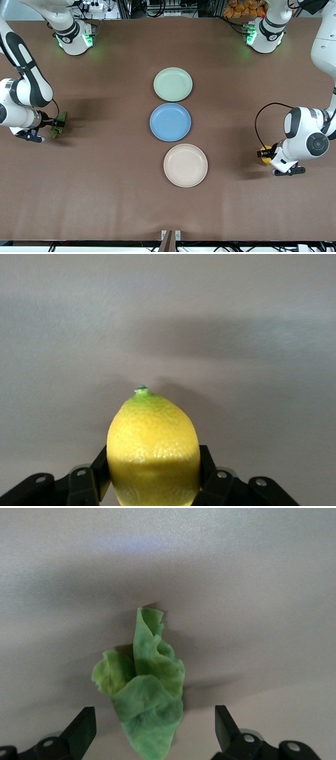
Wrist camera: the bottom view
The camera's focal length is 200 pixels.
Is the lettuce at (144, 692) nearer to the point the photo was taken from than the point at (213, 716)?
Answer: Yes.
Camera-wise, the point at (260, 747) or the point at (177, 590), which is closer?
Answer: The point at (260, 747).
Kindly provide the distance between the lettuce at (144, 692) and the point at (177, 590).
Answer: 72 millimeters.
